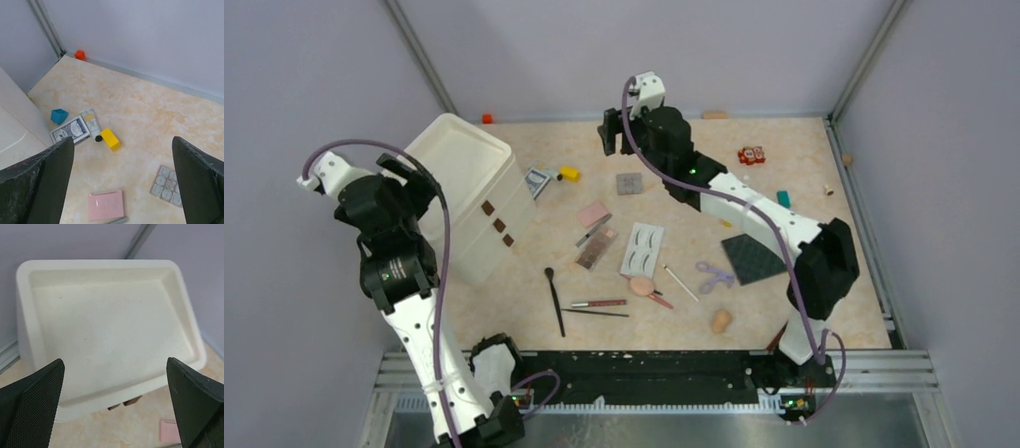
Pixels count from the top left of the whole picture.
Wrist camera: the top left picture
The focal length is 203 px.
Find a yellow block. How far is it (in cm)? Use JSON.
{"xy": [110, 139], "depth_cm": 47.6}
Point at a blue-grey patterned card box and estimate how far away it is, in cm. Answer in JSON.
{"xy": [70, 129], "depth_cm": 51.3}
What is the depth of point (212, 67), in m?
0.485
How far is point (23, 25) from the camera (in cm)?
61.7
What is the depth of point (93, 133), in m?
0.499
